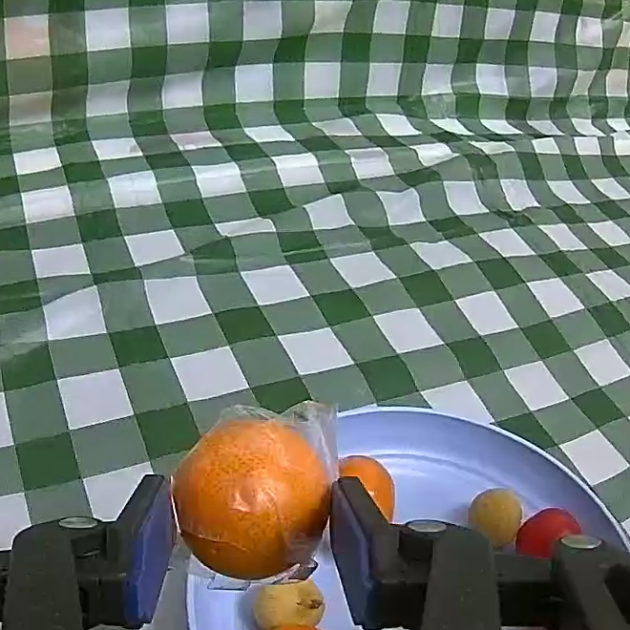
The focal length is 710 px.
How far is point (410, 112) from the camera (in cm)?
63.2
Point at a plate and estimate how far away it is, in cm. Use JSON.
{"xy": [442, 461], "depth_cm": 33.6}
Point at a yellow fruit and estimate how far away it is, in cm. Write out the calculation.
Location: (293, 603)
Opposite edges: (253, 609), (324, 601)
Size in the image = √((324 - 253)² + (609 - 601)²) = 71 px
Real size ≈ 2.7 cm
Depth = focal length × real size / size in the image = 710 × 2.7 / 71 = 27.0 cm
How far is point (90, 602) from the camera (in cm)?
9.6
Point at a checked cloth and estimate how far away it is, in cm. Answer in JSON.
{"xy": [44, 78], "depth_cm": 49.9}
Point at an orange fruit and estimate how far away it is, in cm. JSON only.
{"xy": [251, 487], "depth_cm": 14.3}
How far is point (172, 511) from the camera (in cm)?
14.2
